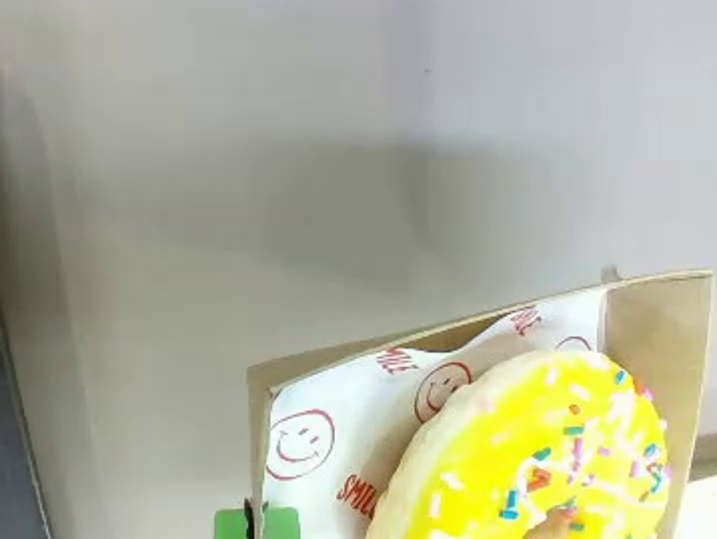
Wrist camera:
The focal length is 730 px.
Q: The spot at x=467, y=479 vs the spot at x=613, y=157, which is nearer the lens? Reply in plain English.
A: The closer one is the spot at x=467, y=479.
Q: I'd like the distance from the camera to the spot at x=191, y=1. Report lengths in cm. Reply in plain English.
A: 25.7 cm from the camera.
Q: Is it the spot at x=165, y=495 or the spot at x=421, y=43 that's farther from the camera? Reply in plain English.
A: The spot at x=165, y=495, I'd say.
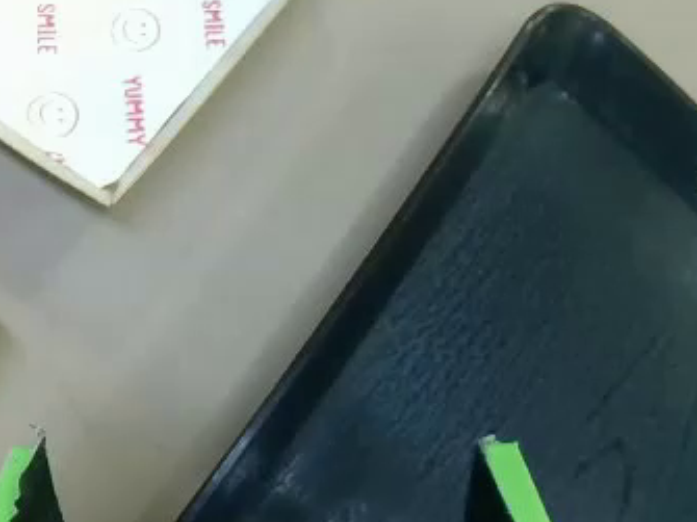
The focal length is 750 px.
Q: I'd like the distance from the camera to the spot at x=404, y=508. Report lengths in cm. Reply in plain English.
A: 25.2 cm from the camera.
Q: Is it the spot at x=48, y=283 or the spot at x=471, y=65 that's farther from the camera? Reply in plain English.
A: The spot at x=471, y=65, I'd say.
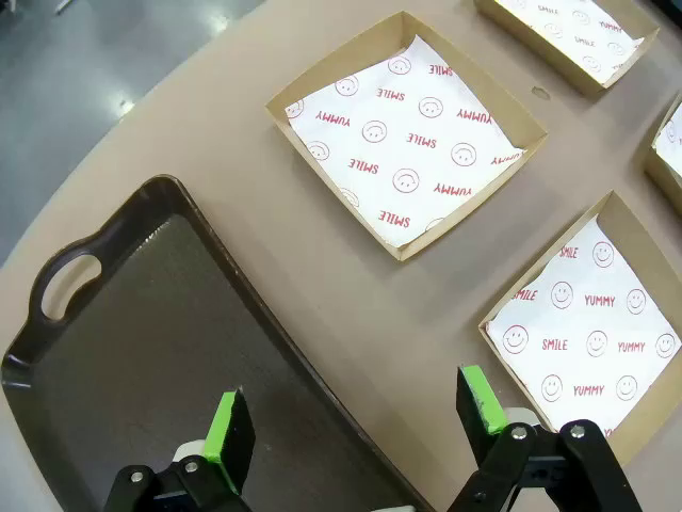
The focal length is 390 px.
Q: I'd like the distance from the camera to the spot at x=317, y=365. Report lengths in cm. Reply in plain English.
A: 24.3 cm from the camera.
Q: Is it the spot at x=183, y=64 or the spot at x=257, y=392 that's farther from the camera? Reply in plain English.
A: The spot at x=183, y=64, I'd say.
